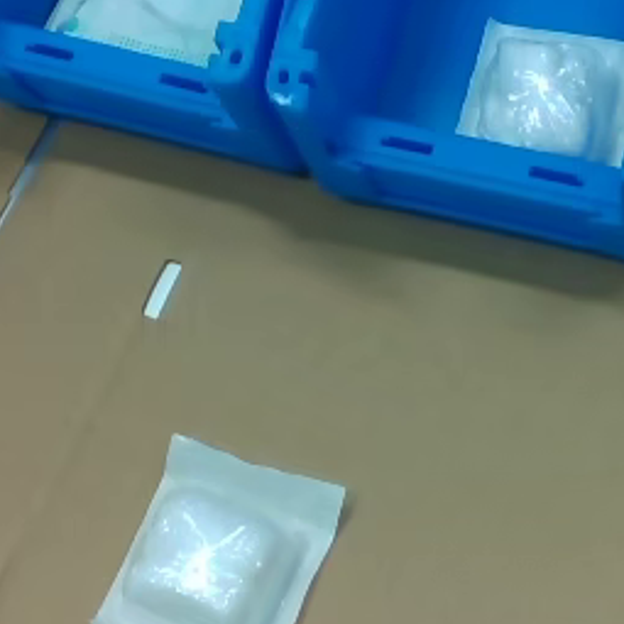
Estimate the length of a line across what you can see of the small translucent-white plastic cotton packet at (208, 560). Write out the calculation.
Physical size ≈ 6.5 cm
Edge pixels: (140, 531), (302, 601)
Apparent size = √((302 - 140)² + (601 - 531)²) = 176 px
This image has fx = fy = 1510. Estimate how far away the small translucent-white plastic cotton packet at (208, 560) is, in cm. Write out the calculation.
Depth = focal length · physical size / apparent size = 1510 · 6.5 / 176 = 55.8 cm
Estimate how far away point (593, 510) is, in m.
0.57
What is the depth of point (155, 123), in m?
0.64
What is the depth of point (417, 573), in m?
0.56
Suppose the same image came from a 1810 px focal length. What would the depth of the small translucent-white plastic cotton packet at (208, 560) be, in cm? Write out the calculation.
Depth = focal length · physical size / apparent size = 1810 · 6.5 / 176 = 66.8 cm
